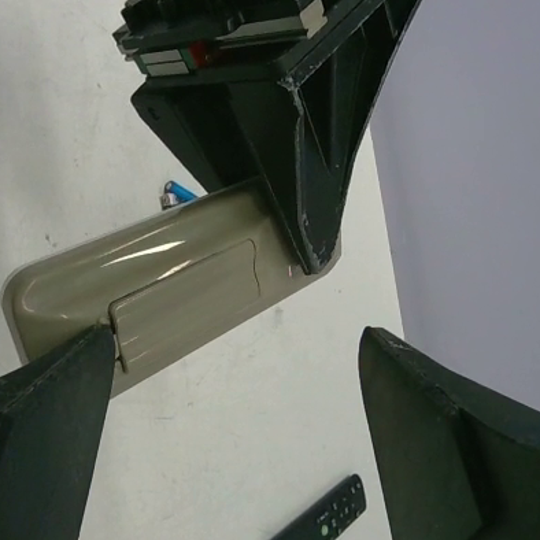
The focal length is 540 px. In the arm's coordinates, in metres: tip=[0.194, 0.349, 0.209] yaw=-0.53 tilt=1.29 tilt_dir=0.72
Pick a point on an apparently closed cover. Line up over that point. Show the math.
Apparently closed cover: pixel (187, 302)
Going straight down, the gripper lands at: (177, 345)
Gap right in the image ≈ -0.001 m
Gap up in the image ≈ 0.013 m
Image right, in the arm's axes = (cos(yaw), sin(yaw)) = (cos(-0.53), sin(-0.53)) = (0.863, -0.506)
Image up, in the arm's axes = (-sin(yaw), cos(yaw)) = (0.506, 0.863)
Move = gap right × image right + gap up × image up = -0.001 × (0.863, -0.506) + 0.013 × (0.506, 0.863) = (0.006, 0.012) m
Goal = tip + move = (0.194, 0.349) + (0.006, 0.012) = (0.200, 0.361) m
Length of the move = √(0.006² + 0.012²) = 0.013 m
Lined up before the move (within 0.02 m)? 0.013 < 0.02, so yes
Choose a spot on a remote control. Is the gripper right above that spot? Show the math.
Remote control: pixel (315, 533)
Going straight down, the gripper lands at: (177, 345)
Gap right in the image ≈ 0.325 m
Gap up in the image ≈ -0.116 m
Image right, in the arm's axes = (cos(yaw), sin(yaw)) = (cos(-0.53), sin(-0.53)) = (0.863, -0.506)
Image up, in the arm's axes = (-sin(yaw), cos(yaw)) = (0.506, 0.863)
Move = gap right × image right + gap up × image up = 0.325 × (0.863, -0.506) + (-0.116) × (0.506, 0.863) = (0.222, -0.265) m
Goal = tip + move = (0.194, 0.349) + (0.222, -0.265) = (0.416, 0.084) m
Length of the move = √(0.222² + (-0.265)²) = 0.346 m
Lined up (within 0.02 m)? 0.346 ≥ 0.02, so no
